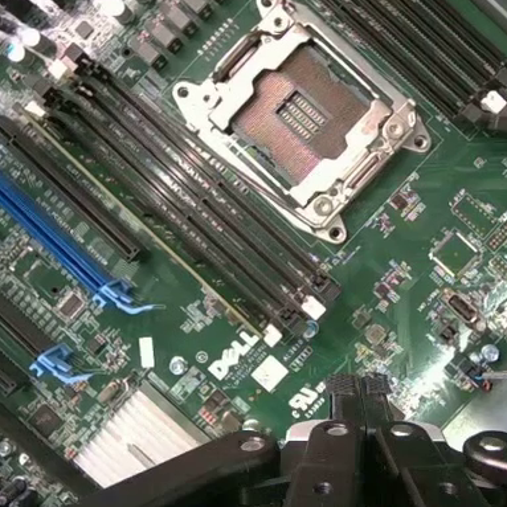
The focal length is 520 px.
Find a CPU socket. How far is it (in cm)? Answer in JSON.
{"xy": [294, 109], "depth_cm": 23.5}
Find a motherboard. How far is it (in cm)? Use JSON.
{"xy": [208, 195], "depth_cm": 23.4}
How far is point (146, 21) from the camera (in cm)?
23.6
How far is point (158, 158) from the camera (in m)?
0.236
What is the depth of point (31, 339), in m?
0.233
